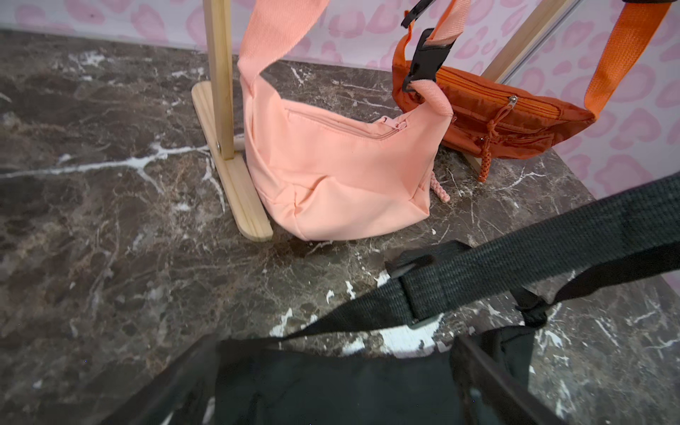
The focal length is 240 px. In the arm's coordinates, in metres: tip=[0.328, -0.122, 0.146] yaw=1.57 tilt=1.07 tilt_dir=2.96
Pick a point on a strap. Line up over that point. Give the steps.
Strap: at (516, 254)
Spot straight below the gripper: (282, 361)
Gap right in the image ≈ 0.086 m
Gap up in the image ≈ 0.037 m
Image right, in the arm's axes = (cos(yaw), sin(yaw)) = (cos(1.57), sin(1.57)) = (0.001, 1.000)
Image up, in the arm's axes = (-sin(yaw), cos(yaw)) = (-1.000, 0.001)
Move = gap right × image right + gap up × image up = 0.086 × (0.001, 1.000) + 0.037 × (-1.000, 0.001) = (-0.037, 0.086) m
Goal = tip + move = (0.328, -0.122) + (-0.037, 0.086) = (0.291, -0.036) m
Distance to move = √((-0.037)² + 0.086²) = 0.094 m
Already lined up (within 0.02 m)? 0.094 ≥ 0.02, so no
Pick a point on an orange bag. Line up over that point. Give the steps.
Orange bag: at (496, 121)
Spot straight below the gripper: (282, 361)
Gap right in the image ≈ 0.298 m
Gap up in the image ≈ 0.313 m
Image right, in the arm's axes = (cos(yaw), sin(yaw)) = (cos(1.57), sin(1.57)) = (0.001, 1.000)
Image up, in the arm's axes = (-sin(yaw), cos(yaw)) = (-1.000, 0.001)
Move = gap right × image right + gap up × image up = 0.298 × (0.001, 1.000) + 0.313 × (-1.000, 0.001) = (-0.313, 0.298) m
Goal = tip + move = (0.328, -0.122) + (-0.313, 0.298) = (0.015, 0.176) m
Distance to move = √((-0.313)² + 0.298²) = 0.432 m
Already lined up (within 0.02 m)? 0.432 ≥ 0.02, so no
